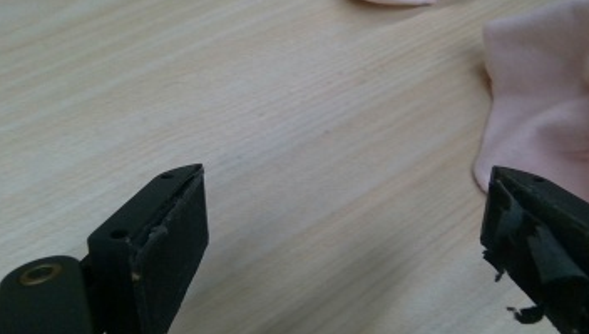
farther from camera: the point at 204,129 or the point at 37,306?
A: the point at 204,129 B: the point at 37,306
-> A
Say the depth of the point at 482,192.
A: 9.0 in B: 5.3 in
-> B
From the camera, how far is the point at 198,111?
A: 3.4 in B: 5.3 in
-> B
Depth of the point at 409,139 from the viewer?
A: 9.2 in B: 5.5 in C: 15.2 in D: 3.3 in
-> B
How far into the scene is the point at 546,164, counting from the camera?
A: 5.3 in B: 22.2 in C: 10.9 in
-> A
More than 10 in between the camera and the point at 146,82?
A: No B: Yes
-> A
